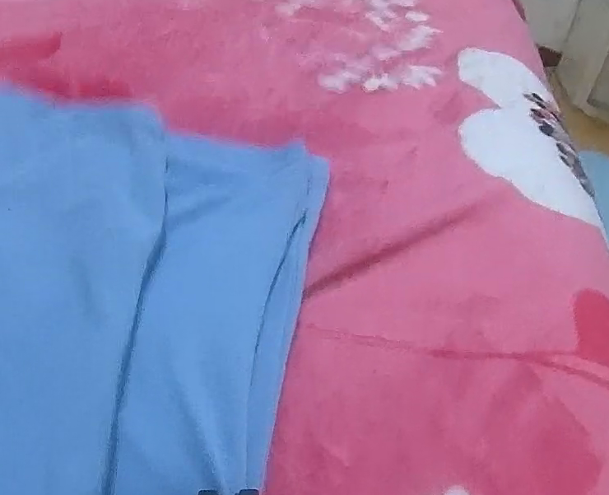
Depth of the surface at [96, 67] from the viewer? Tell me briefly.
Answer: About 32.1 centimetres from the camera.
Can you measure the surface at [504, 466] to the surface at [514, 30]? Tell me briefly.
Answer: Just about 43.4 centimetres.
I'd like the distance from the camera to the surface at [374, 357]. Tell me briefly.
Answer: Looks like 20.0 centimetres.
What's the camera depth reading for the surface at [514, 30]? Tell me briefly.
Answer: That's 49.9 centimetres.
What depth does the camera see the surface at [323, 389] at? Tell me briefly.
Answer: Around 18.6 centimetres.
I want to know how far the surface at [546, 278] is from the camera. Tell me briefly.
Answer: Close to 24.6 centimetres.
